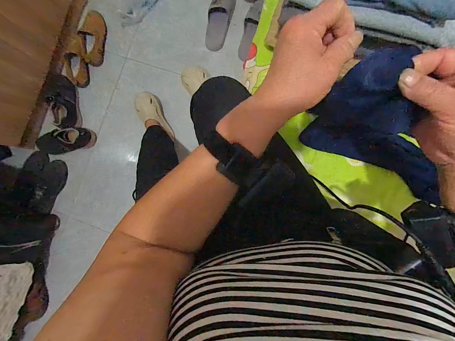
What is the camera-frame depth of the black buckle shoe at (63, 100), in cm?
97.9
